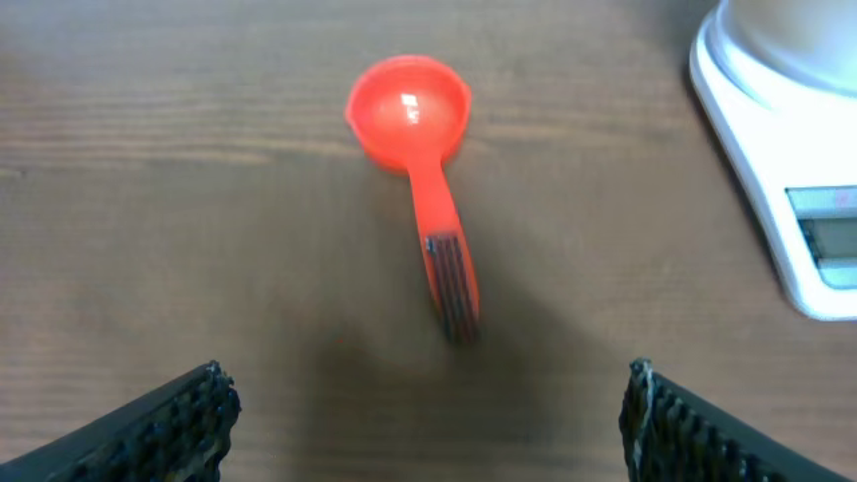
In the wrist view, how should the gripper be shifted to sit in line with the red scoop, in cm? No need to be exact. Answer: The in-plane displacement between the gripper axis and the red scoop amounts to 1 cm to the left and 3 cm up.
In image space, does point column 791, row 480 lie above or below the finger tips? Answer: In the picture, point column 791, row 480 is below the finger tips.
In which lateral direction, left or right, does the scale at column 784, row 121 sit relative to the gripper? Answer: The scale lies to the gripper's right.
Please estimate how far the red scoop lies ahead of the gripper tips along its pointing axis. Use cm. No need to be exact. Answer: The axial distance from the jaws to the red scoop is 19 cm.
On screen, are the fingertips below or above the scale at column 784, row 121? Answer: In the camera image, the fingertips are below the scale at column 784, row 121.
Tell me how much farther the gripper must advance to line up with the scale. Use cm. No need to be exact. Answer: The forward offset of the scale from the gripper's fingertips along the gripper's pointing direction is 16 cm.
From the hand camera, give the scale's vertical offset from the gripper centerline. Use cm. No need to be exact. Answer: The end-effector-frame vertical offset from the gripper line to the scale comes out to 3 cm up.
